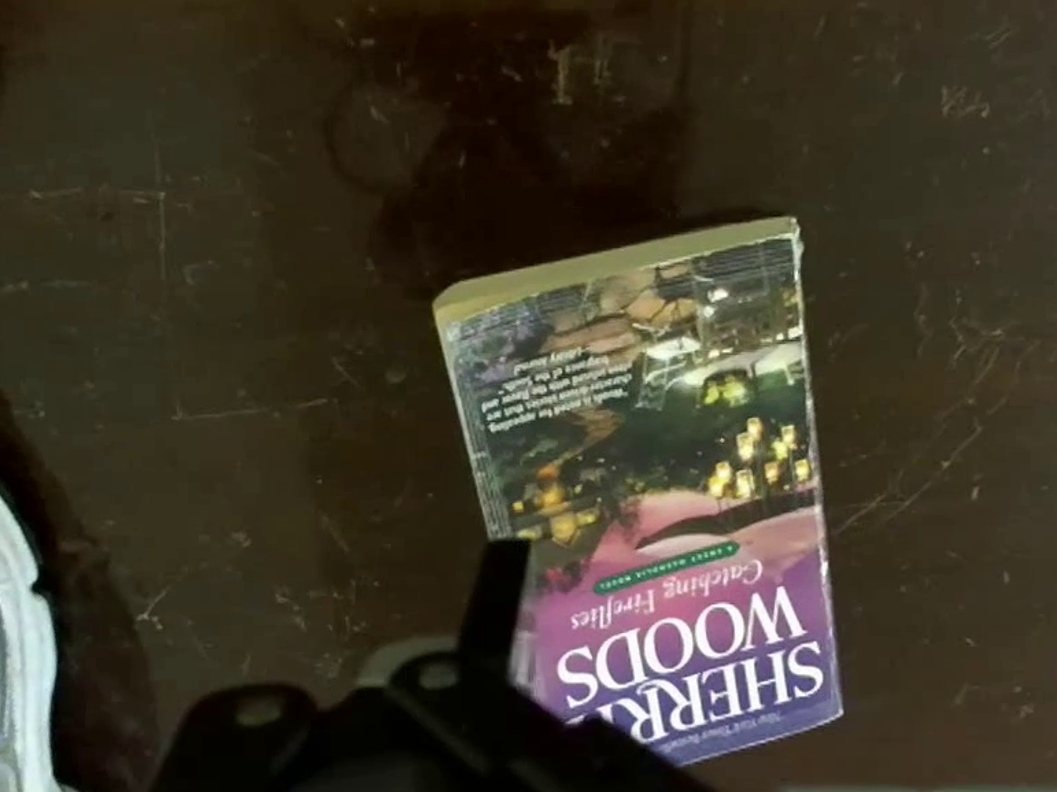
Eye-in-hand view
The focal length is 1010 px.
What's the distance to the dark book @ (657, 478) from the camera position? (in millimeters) The dark book @ (657, 478) sits about 295 mm away.
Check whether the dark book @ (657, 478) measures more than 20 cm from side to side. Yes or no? No.
